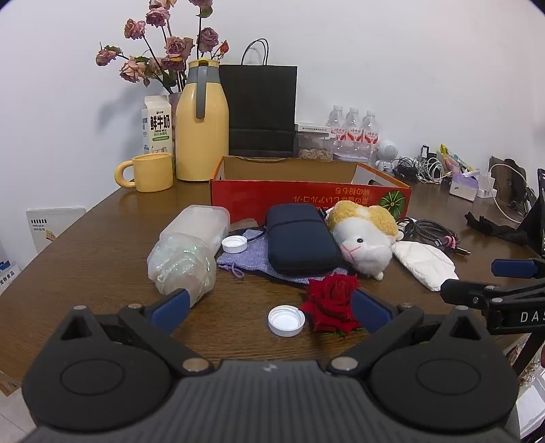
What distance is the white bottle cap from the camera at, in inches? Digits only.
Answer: 7.8
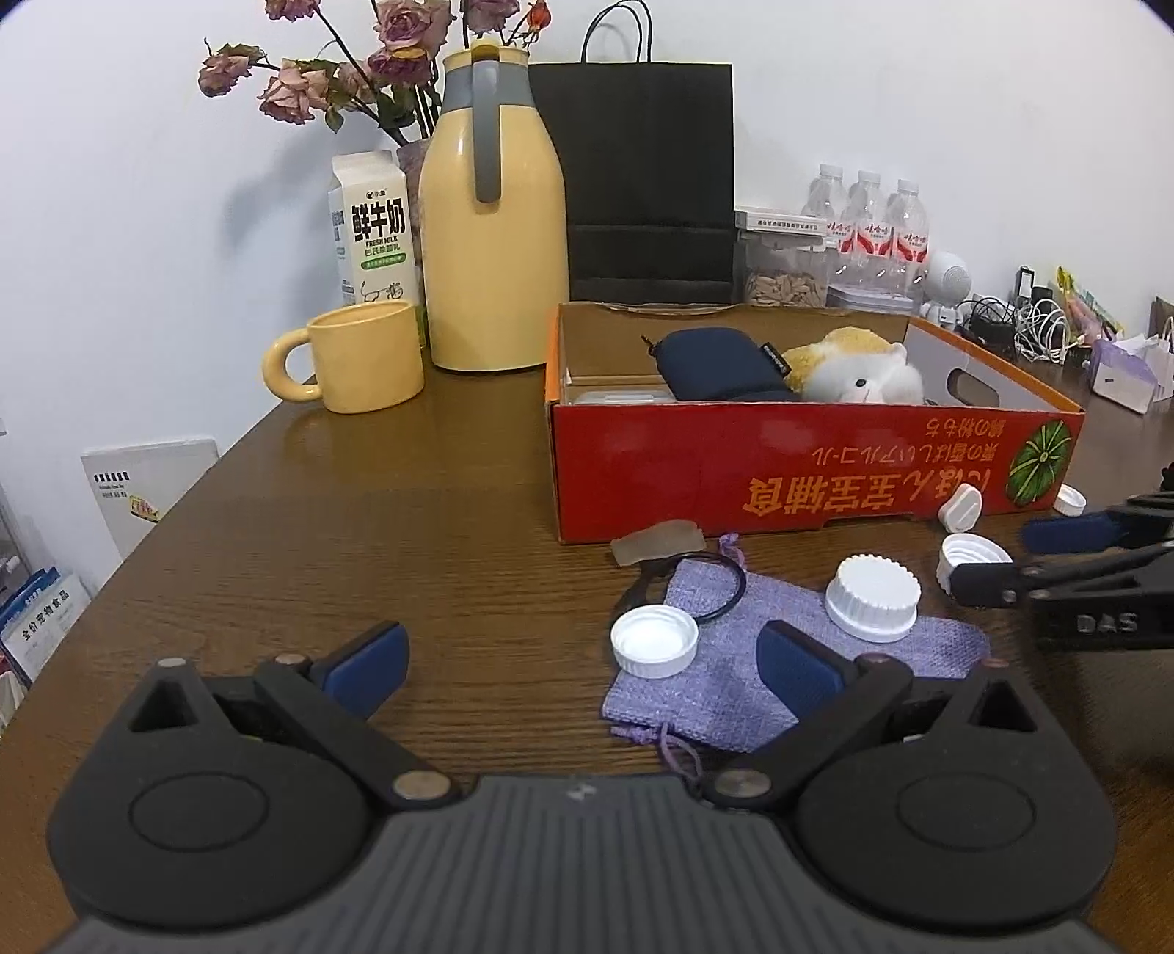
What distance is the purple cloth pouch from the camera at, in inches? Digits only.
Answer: 7.0
